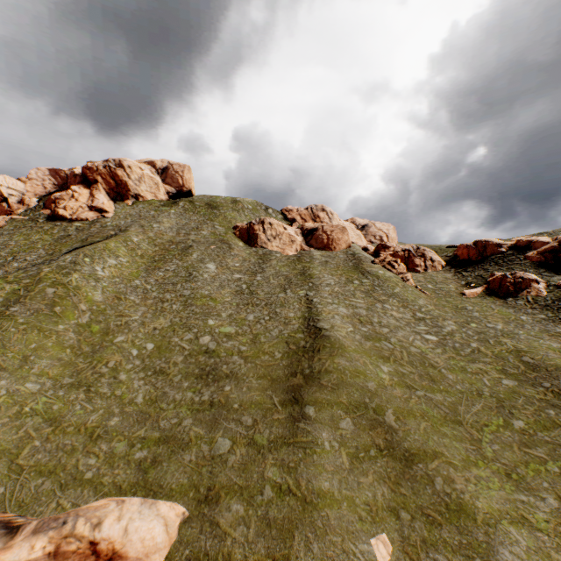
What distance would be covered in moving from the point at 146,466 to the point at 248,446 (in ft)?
21.7

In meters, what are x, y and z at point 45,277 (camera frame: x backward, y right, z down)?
(-33.81, -28.37, -0.37)

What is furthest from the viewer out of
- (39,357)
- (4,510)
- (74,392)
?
(39,357)

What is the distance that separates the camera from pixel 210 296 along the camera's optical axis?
3838cm

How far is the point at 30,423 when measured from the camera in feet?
66.4

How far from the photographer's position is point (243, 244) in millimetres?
58000

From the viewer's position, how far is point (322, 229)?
59.1 meters

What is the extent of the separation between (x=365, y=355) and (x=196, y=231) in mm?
45336

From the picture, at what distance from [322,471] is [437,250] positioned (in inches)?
2368

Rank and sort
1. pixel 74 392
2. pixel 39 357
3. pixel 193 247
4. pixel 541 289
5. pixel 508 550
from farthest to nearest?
pixel 193 247 → pixel 541 289 → pixel 39 357 → pixel 74 392 → pixel 508 550

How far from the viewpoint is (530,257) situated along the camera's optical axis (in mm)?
43375

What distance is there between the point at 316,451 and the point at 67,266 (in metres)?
37.4

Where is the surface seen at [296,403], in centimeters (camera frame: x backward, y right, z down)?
(-2164, 125, 950)

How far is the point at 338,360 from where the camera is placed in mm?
25188

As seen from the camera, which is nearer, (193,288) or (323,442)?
(323,442)

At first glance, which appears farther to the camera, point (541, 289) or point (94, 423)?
point (541, 289)

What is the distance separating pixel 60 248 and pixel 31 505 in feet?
153

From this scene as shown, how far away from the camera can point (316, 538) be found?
1386cm

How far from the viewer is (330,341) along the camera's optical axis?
91.6ft

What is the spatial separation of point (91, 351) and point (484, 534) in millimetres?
32439

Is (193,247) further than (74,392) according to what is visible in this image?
Yes

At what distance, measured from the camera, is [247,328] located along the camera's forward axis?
107ft

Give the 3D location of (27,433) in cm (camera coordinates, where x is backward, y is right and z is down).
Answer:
(-1959, -1766, 1068)
